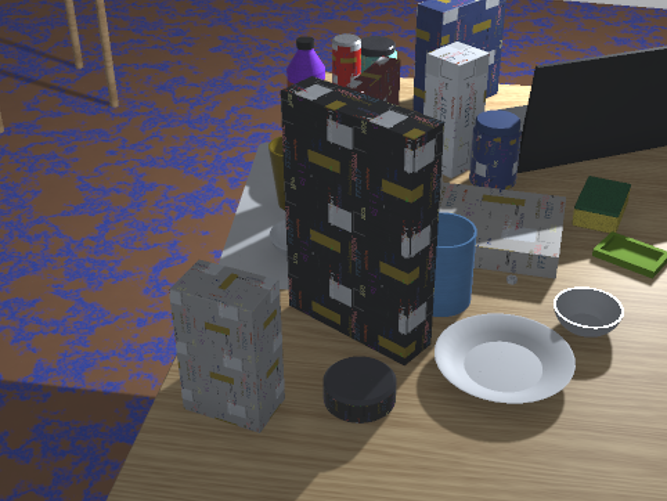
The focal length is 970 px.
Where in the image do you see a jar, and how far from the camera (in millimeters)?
(496, 150), 1491 millimeters

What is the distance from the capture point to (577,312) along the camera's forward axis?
1267mm

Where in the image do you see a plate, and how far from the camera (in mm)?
(504, 357), 1193 mm

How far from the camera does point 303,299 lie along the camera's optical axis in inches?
49.76

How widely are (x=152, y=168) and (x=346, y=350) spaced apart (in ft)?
5.964

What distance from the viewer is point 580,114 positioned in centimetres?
154.7

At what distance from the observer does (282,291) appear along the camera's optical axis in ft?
4.332

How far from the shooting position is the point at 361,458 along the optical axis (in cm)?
105.9

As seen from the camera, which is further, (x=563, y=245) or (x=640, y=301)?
(x=563, y=245)

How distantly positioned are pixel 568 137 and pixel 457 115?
0.649 feet

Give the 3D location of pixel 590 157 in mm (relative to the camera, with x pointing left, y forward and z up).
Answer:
(-431, 1621, 157)

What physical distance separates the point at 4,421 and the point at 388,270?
119.0 centimetres

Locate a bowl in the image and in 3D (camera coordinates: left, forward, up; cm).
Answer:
(587, 312), at (-33.3, 126.6, -8.1)

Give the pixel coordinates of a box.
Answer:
(455,98)

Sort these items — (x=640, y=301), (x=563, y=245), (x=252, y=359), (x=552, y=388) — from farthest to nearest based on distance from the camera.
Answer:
(x=563, y=245) > (x=640, y=301) > (x=552, y=388) > (x=252, y=359)

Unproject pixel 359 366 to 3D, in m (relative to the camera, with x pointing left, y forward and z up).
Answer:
(-0.030, 1.135, -0.135)

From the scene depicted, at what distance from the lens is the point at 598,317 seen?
1.258 m

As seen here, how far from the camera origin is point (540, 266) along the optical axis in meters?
1.333

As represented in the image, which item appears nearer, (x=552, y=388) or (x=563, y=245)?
(x=552, y=388)

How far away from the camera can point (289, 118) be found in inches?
44.50

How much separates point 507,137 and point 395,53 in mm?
402
